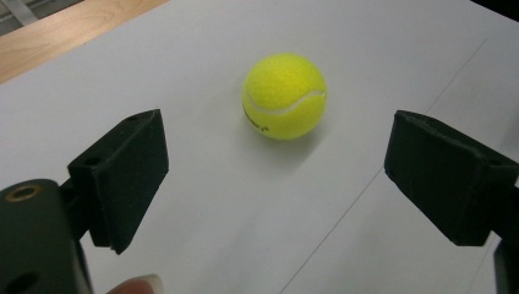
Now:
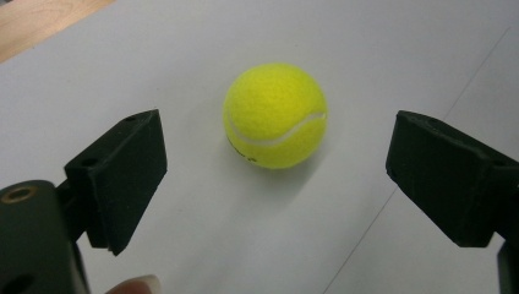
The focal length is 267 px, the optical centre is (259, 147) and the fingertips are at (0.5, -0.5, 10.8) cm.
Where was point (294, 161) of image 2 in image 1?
[299, 131]
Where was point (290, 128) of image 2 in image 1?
[297, 99]
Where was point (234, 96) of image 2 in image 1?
[253, 76]
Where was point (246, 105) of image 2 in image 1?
[262, 82]
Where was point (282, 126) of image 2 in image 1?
[290, 98]
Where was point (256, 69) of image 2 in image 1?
[270, 56]
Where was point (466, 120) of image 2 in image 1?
[447, 112]
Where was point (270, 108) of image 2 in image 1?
[281, 84]
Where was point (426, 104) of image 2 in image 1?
[412, 99]
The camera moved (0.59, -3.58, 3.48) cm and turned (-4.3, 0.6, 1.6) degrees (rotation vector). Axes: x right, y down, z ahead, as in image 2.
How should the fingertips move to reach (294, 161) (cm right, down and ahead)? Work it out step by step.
In image 1: (299, 131)
Lens distortion: small
Without the rotation = (299, 131) rotated by (4.3, -0.6, -1.6) degrees = (296, 110)
Parallax in y = 110 - 161 = -51 px
Pixels from centre = 110 - 147 = -37 px
Depth = (focal length × move down - pixels from centre × move ahead) / parallax = (267 × (-3.58) - (-37) × 3.48) / (-51) = (-955.86 - (-128.76)) / (-51) = -827.1 / (-51) = 16.2 cm
Right of the camera = (x - centre x) × depth / focal length = (294 - 259) × 16.2 / 267 = 2.1 cm
Down from the camera = (y - centre y) × depth / focal length = (161 - 147) × 16.2 / 267 = 0.8 cm
Offset = (right, down, depth) - fingertips = (2.1, 0.8, 16.2) - (0.5, -0.5, 10.8) = (1.6, 1.3, 5.4) cm
Between the fingers? no
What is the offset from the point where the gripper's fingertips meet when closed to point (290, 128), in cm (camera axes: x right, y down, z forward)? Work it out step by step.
In image 1: (297, 99)
Lens distortion: small
Without the rotation = (297, 99) rotated by (4.3, -0.6, -1.6) degrees = (293, 77)
Parallax in y = 77 - 128 = -51 px
Pixels from centre = 77 - 147 = -70 px
Depth = (focal length × move down - pixels from centre × move ahead) / parallax = (267 × (-3.58) - (-70) × 3.48) / (-51) = (-955.86 - (-243.6)) / (-51) = -712.26 / (-51) = 14.0 cm
Right of the camera = (x - centre x) × depth / focal length = (290 - 259) × 14.0 / 267 = 1.6 cm
Down from the camera = (y - centre y) × depth / focal length = (128 - 147) × 14.0 / 267 = -1.0 cm
Offset = (right, down, depth) - fingertips = (1.6, -1.0, 14.0) - (0.5, -0.5, 10.8) = (1.1, -0.5, 3.2) cm
Between the fingers? no
